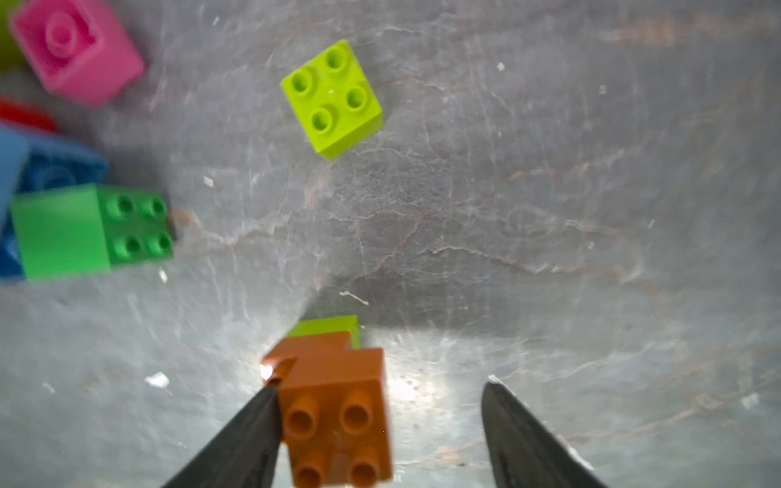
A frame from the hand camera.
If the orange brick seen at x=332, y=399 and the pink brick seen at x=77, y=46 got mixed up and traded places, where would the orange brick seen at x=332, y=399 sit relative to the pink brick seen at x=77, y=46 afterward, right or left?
left
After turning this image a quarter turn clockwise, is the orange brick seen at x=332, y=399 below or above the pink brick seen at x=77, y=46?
below
